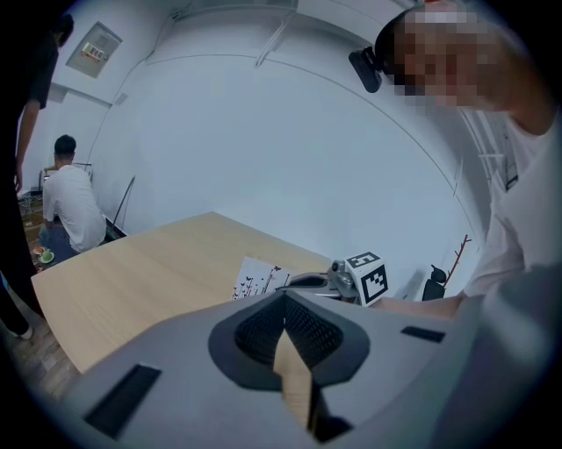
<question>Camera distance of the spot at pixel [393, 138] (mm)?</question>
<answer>766</answer>
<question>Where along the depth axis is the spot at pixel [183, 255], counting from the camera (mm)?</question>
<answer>368</answer>
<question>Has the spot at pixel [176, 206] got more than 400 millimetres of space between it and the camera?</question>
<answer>Yep</answer>
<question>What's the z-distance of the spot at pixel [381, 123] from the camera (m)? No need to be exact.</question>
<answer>0.74</answer>
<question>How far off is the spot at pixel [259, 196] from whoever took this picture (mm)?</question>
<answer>901</answer>
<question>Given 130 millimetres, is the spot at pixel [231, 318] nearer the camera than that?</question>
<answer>Yep</answer>
